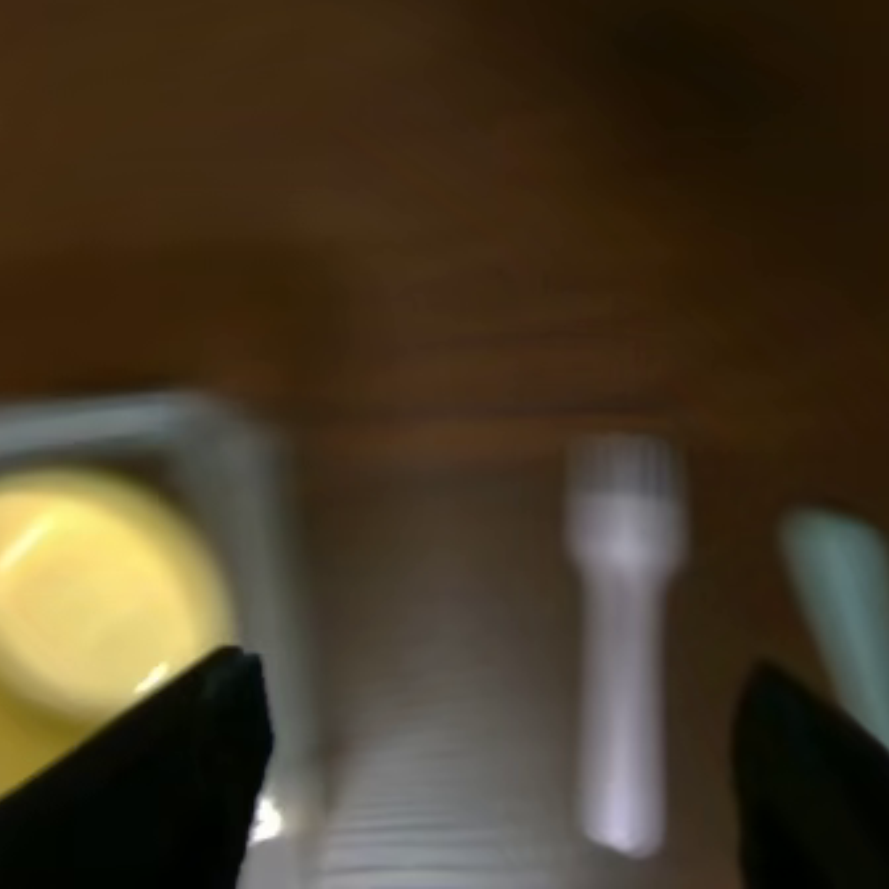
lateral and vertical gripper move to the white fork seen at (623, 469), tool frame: Right 50 mm / down 89 mm.
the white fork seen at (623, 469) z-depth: 333 mm.
